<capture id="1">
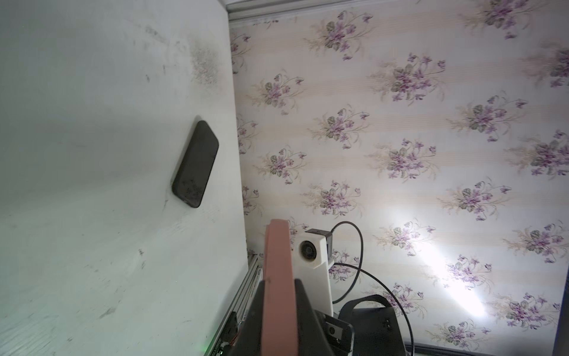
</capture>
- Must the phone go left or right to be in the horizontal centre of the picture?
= right
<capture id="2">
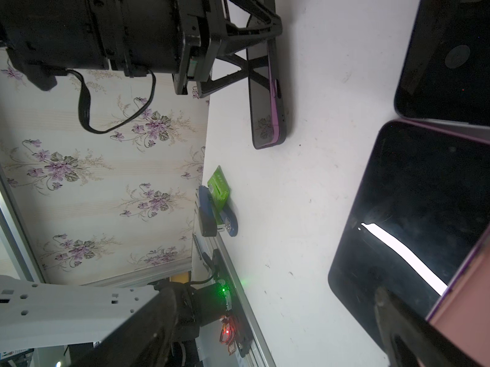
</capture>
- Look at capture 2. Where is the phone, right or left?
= right
